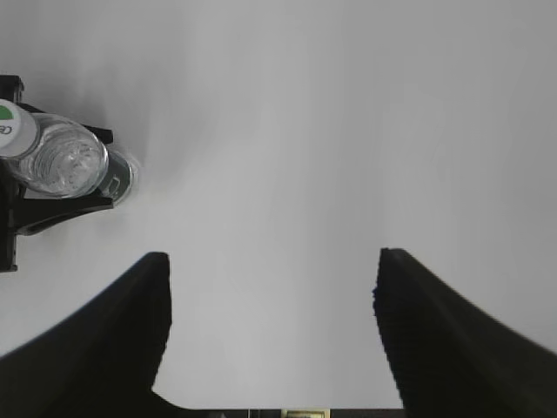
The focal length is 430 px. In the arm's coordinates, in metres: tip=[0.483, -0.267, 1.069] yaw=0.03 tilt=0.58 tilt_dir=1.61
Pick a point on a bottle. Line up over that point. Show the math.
Bottle: at (62, 161)
Going straight down, the gripper lands at: (273, 265)
Gap right in the image ~ -0.149 m
Gap up in the image ~ 0.076 m
Image right, in the arm's axes = (cos(yaw), sin(yaw)) = (cos(0.03), sin(0.03)) = (1.000, 0.030)
Image up, in the arm's axes = (-sin(yaw), cos(yaw)) = (-0.030, 1.000)
Move = gap right * image right + gap up * image up = -0.149 * (1.000, 0.030) + 0.076 * (-0.030, 1.000) = (-0.151, 0.072) m
Target = tip + move = (0.483, -0.267) + (-0.151, 0.072) = (0.332, -0.195) m
Distance to move = sqrt((-0.151)**2 + 0.072**2) = 0.167 m
Lined up before the move (within 0.02 m)? 0.167 >= 0.02, so no
